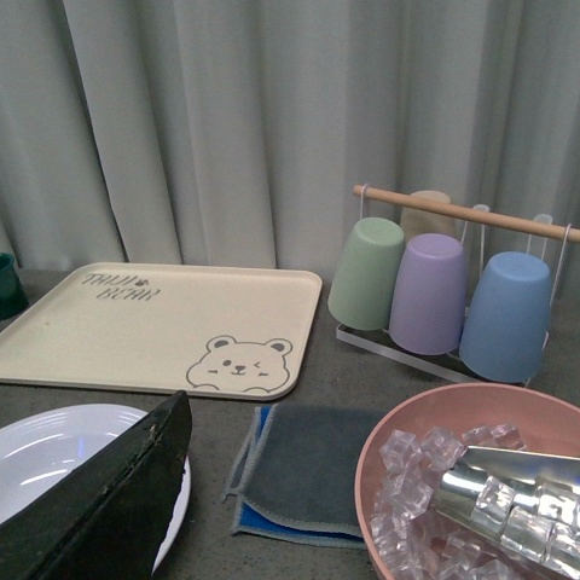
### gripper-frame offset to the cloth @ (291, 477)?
left: 4.9 centimeters, then down: 26.9 centimeters, then forward: 20.0 centimeters

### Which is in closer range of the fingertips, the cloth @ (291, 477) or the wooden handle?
cloth

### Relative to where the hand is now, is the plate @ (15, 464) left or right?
left

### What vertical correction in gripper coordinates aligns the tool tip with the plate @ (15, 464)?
down: 26.1 centimeters

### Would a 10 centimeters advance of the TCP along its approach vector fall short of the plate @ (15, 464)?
yes

